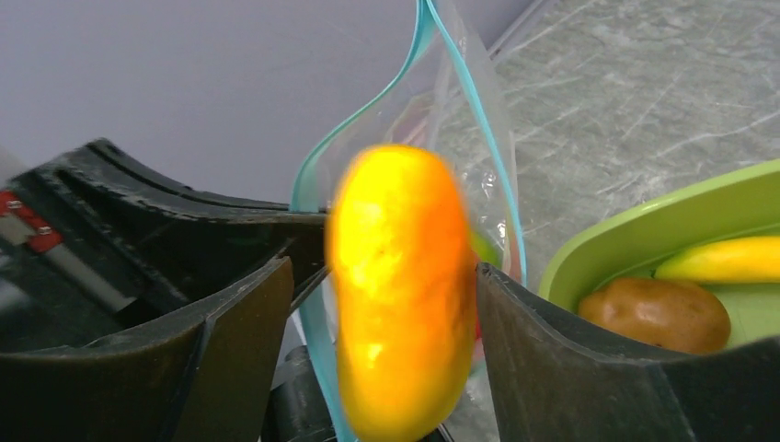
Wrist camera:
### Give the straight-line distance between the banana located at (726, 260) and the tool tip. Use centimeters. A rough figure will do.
Distance from the claw tips to the banana located at (726, 260) is estimated at 26 centimeters.

